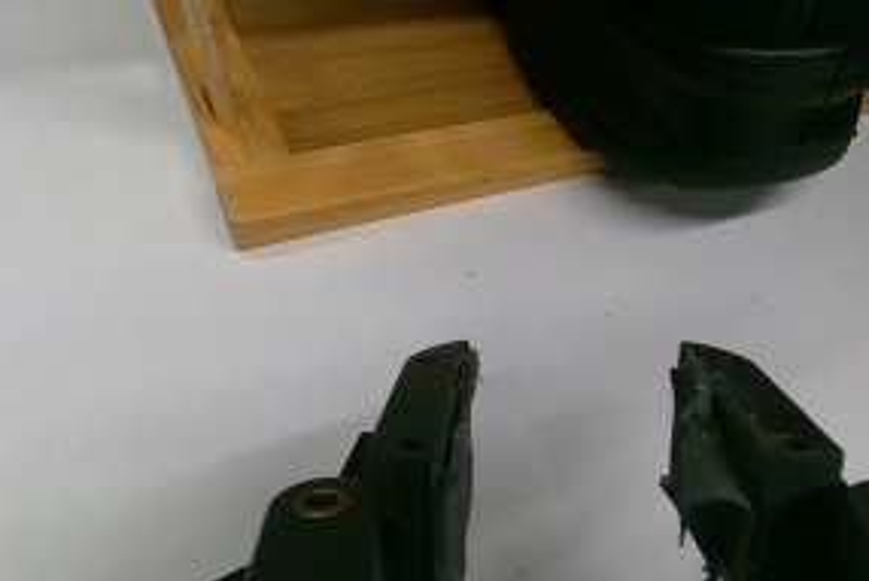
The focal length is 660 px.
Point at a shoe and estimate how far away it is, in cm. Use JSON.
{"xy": [706, 89], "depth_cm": 16.2}
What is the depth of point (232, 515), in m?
0.131
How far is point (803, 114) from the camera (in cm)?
16.7
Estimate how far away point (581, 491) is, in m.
0.146
